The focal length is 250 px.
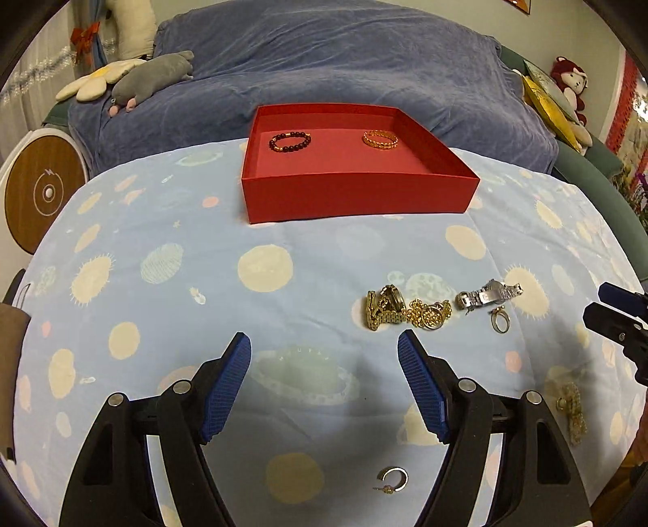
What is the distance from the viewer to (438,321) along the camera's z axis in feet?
0.57

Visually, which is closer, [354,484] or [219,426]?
[219,426]

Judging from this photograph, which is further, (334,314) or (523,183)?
(523,183)

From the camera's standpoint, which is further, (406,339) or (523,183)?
(523,183)

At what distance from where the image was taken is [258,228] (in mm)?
223

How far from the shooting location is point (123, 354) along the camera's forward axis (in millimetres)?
139

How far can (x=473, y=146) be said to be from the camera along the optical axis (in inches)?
29.61

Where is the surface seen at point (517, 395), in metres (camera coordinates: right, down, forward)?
(0.149, 0.095, 0.135)

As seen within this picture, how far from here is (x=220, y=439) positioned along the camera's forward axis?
0.12 meters

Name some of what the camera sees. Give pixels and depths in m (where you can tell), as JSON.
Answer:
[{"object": "red tray", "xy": [357, 194], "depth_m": 0.218}, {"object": "blue throw", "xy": [344, 61], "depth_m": 0.811}, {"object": "light blue cloth", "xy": [170, 259], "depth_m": 0.197}, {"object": "gold ring", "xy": [499, 321]}, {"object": "gold chain", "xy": [430, 315]}, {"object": "dark bead bracelet", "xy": [290, 142]}]

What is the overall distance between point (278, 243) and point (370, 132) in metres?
0.29

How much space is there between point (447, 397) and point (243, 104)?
2.882 ft

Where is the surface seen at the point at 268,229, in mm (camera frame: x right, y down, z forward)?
(-52, -40, 223)

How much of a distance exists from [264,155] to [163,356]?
27.6cm

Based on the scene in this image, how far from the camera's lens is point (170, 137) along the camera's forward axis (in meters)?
0.67

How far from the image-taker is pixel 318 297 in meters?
0.18

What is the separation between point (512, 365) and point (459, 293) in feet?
0.26

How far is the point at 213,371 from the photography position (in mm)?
82
